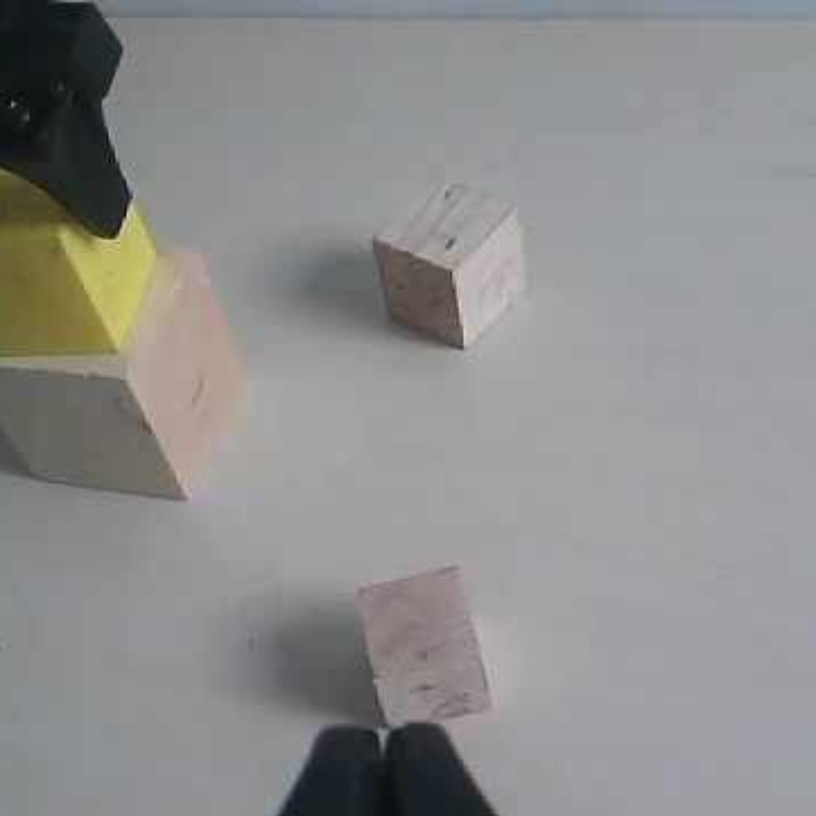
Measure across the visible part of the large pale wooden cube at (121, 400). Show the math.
Physical span ≈ 11.0 cm
Opposite edges: (19, 453), (234, 344)
Span in pixels = √((234 − 19)² + (453 − 344)²) = 241 px
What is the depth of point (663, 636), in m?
0.42
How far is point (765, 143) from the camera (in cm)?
57.9
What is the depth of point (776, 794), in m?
0.37
